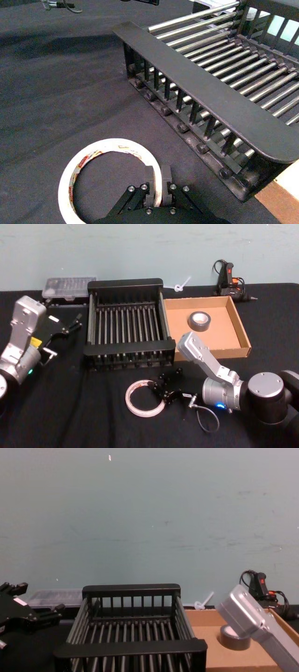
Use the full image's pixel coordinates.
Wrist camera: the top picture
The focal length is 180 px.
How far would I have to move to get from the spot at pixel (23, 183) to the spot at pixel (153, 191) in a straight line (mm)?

130 mm.

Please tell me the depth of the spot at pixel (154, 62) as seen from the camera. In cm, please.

16.3 cm.

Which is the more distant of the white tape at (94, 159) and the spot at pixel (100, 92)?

The spot at pixel (100, 92).

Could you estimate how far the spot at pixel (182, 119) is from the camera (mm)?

202 mm.

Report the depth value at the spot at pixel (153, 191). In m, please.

0.154 m.

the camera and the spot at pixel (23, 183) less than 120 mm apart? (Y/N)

N.

